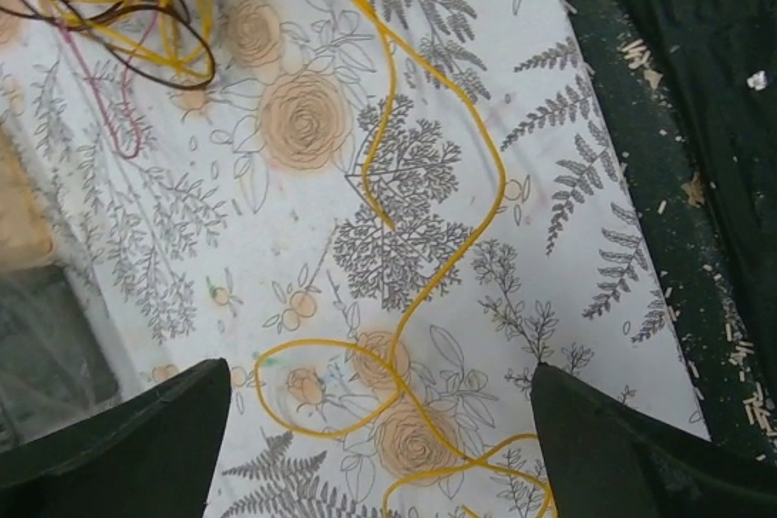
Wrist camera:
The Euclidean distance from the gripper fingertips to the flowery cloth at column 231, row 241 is 133 millimeters.
